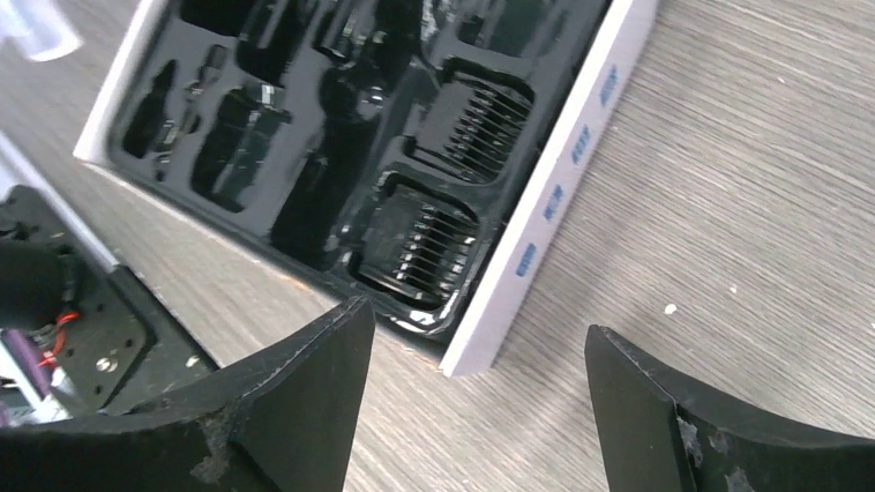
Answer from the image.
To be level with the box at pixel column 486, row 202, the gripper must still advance 8.0 centimeters.
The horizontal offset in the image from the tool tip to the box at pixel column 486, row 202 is 0.5 centimeters to the right.
